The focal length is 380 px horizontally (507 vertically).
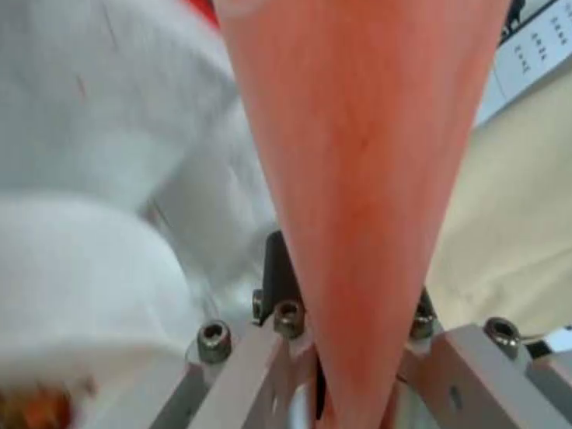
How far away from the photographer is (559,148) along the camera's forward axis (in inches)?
23.78

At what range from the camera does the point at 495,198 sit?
642 mm

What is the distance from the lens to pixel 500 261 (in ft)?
2.146

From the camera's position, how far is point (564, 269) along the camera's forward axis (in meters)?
0.605

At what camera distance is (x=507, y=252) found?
0.646 metres

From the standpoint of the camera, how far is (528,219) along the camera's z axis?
621 mm

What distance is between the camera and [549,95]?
0.636m

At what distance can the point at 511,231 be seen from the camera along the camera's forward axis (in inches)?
25.03
